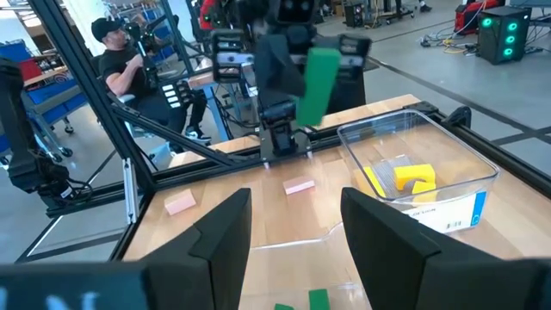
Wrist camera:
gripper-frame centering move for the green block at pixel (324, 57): 29 millimeters to the right, 50 millimeters up
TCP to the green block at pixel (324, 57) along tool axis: 137 millimeters
